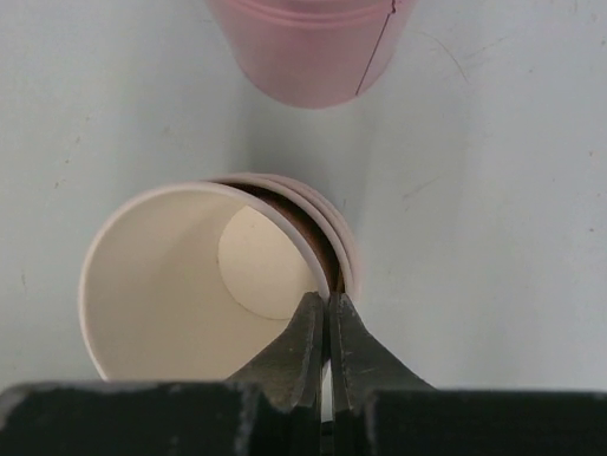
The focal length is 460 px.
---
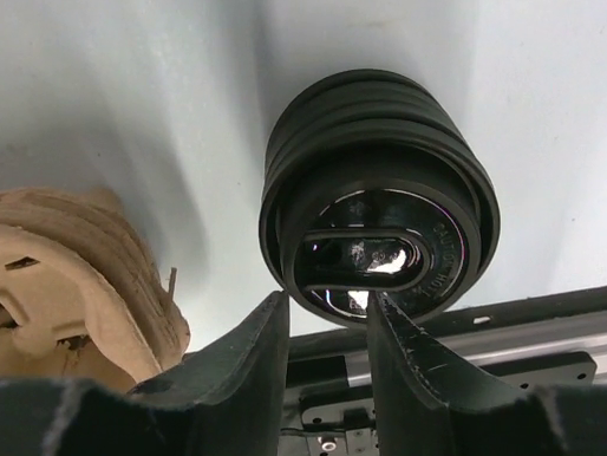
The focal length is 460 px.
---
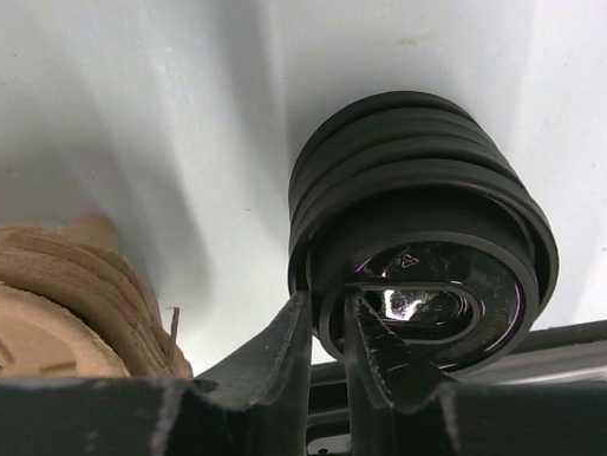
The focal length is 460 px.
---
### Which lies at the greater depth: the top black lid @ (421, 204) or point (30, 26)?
Point (30, 26).

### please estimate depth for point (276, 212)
199mm.

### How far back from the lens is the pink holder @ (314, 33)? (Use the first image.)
158mm.

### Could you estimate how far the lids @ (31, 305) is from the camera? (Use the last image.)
120mm.

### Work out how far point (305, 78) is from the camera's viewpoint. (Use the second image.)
197mm.

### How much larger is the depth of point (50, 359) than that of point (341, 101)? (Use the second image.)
37mm.

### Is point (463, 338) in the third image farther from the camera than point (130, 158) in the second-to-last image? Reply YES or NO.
NO.

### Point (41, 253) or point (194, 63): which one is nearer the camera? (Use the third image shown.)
Point (41, 253).

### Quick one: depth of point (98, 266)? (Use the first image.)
156mm.

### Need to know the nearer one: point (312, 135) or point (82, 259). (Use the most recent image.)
Point (82, 259).

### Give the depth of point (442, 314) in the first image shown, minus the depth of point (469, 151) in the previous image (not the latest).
135mm.

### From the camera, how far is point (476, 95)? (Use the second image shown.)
203mm.

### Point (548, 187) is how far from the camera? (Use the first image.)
284mm.

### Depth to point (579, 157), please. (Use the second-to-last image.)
222mm.

